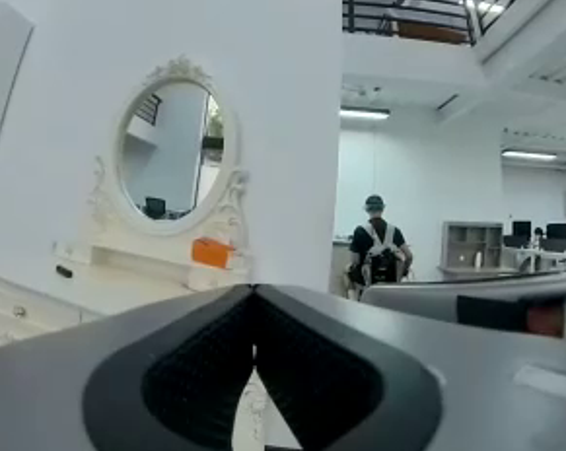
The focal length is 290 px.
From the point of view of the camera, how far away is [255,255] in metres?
1.071

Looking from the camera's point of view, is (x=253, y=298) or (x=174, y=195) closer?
(x=253, y=298)

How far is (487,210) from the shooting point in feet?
12.792

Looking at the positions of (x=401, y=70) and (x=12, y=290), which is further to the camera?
(x=401, y=70)

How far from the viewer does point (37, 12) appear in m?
1.050

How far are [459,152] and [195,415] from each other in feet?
15.379

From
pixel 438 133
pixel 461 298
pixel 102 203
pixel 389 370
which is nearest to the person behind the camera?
pixel 389 370

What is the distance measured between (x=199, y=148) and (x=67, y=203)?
25.80 inches

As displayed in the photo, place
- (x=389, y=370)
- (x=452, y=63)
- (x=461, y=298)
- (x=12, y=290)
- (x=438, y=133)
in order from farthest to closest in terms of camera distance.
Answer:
(x=438, y=133) > (x=452, y=63) > (x=12, y=290) > (x=461, y=298) > (x=389, y=370)

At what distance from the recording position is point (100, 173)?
1.045 m

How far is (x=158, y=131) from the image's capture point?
1078 mm

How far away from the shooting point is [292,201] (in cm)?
106.8

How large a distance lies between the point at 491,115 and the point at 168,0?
471.0 centimetres

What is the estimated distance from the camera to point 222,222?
3.415ft

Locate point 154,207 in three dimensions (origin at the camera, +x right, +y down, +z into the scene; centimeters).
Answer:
(-50.1, -5.8, 109.2)

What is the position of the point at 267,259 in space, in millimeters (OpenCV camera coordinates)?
(-55, 123, 1073)

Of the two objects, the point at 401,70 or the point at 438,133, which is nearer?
the point at 401,70

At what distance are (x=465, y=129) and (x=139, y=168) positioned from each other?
14.558 feet

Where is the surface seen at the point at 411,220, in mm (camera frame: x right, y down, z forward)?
(1725, -18, 3883)

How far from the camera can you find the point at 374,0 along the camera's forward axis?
2.625m

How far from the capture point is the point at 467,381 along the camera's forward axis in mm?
57

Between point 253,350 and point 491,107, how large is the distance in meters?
5.091

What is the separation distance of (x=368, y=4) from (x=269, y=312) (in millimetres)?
3597
